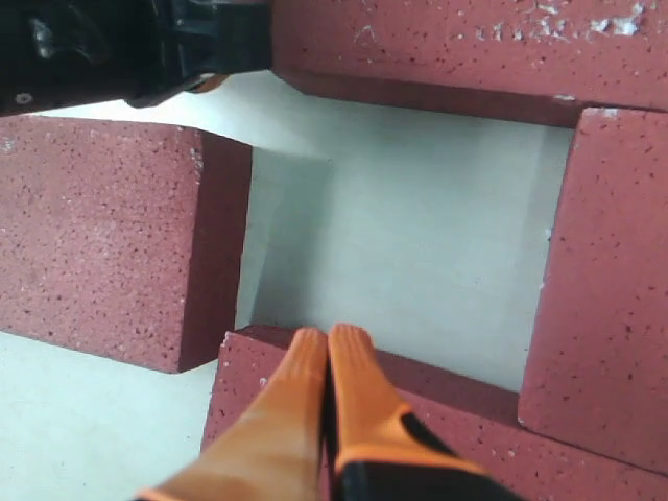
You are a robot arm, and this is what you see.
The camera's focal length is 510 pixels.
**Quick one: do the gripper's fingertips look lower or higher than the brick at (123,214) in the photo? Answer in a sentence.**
In the photo, the gripper's fingertips appear lower than the brick at (123,214).

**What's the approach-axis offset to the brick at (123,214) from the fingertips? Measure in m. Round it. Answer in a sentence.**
The remaining forward travel before the fingers are even with the brick at (123,214) is 0.14 m.

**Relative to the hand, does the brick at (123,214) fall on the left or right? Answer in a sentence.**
To center on the brick at (123,214), the arm must translate left.

